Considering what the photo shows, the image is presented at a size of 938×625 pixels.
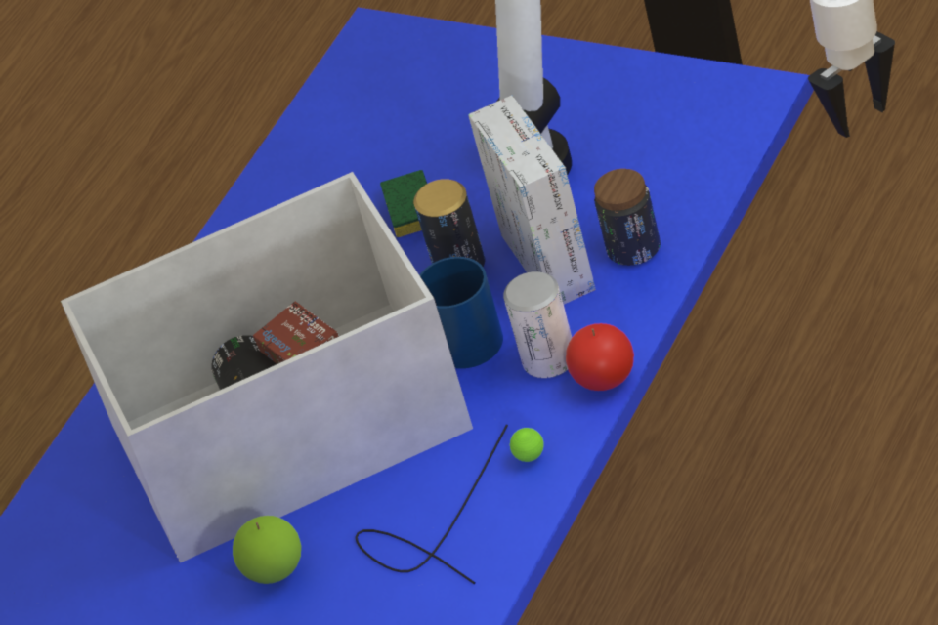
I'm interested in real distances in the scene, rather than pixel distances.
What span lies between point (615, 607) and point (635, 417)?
38.6cm

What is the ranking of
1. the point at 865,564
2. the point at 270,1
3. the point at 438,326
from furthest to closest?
the point at 270,1, the point at 865,564, the point at 438,326

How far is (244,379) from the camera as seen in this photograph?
3.566m

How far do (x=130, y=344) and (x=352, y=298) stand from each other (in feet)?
0.937

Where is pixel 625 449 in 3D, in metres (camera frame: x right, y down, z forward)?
(0.245, 0.214, 4.924)

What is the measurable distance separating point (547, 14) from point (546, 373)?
6.735 ft

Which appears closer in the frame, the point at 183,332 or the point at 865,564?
the point at 183,332

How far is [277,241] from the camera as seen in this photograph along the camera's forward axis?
3792 mm

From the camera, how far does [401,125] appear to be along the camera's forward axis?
4.168m

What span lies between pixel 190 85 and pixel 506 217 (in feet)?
6.603

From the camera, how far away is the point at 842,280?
5088mm

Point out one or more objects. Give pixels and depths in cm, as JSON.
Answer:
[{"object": "box", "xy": [292, 334], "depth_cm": 375.3}, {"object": "sponge", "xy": [404, 201], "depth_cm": 402.3}]

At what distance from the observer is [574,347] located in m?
3.713

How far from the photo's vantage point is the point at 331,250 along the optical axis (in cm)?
383.4

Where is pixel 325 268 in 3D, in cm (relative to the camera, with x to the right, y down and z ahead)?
(-17.4, -5.4, 384.7)

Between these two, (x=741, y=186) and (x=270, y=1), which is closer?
(x=741, y=186)

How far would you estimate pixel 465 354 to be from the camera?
3.803 m

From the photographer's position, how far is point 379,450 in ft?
12.164
